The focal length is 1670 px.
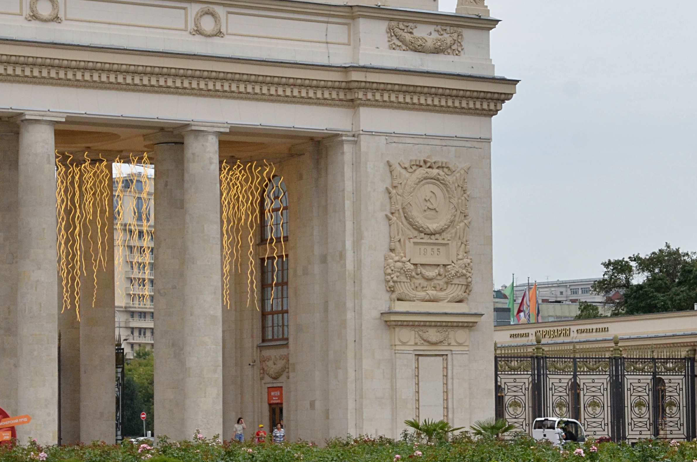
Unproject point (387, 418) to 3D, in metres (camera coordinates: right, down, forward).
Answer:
(0.99, 4.82, 43.00)

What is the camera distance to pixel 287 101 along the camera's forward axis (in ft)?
142

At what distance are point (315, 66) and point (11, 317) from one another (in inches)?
392

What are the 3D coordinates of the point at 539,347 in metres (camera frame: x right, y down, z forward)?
(6.74, 4.13, 58.89)

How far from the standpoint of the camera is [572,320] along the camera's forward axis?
68.6m

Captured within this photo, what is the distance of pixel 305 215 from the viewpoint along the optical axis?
44803mm

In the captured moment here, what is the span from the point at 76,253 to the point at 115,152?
3041 millimetres

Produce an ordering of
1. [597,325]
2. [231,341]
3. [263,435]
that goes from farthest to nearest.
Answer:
[597,325], [231,341], [263,435]

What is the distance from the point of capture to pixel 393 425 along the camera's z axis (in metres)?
43.1

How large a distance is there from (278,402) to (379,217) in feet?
22.9

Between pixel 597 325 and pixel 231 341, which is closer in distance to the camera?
pixel 231 341

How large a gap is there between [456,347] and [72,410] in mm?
11241

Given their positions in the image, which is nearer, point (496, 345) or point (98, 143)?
point (98, 143)

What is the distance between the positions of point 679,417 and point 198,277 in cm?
2278

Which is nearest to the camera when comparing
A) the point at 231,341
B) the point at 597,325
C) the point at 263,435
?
the point at 263,435

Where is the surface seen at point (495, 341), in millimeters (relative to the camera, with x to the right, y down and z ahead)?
(5047, 3808, 57412)

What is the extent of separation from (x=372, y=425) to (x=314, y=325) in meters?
3.21

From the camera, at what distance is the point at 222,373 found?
4687cm

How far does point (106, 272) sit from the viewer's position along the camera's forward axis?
4694 centimetres

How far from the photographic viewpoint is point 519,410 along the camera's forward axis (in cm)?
5772

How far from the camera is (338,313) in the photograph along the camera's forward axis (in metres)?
43.0

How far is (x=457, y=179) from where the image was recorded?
44646mm

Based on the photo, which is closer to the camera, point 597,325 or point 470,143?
point 470,143
